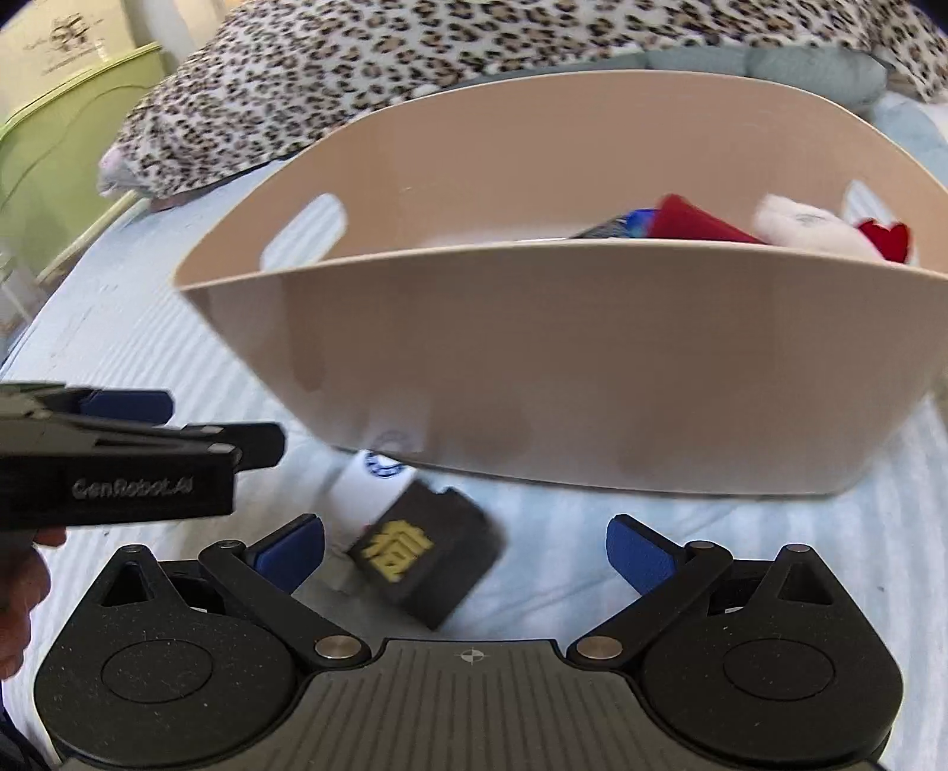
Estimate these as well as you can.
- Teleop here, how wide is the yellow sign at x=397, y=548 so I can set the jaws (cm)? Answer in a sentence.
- The true width of the yellow sign at x=397, y=548 is 2.0 cm.
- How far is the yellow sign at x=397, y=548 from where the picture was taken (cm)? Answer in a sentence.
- Seen from the camera, the yellow sign at x=397, y=548 lies at a depth of 14.2 cm.
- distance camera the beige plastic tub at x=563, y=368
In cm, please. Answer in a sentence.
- The depth of the beige plastic tub at x=563, y=368 is 10.6 cm.
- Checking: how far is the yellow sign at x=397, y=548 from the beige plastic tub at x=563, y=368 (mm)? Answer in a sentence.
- The distance separating the yellow sign at x=397, y=548 and the beige plastic tub at x=563, y=368 is roughly 81 mm.
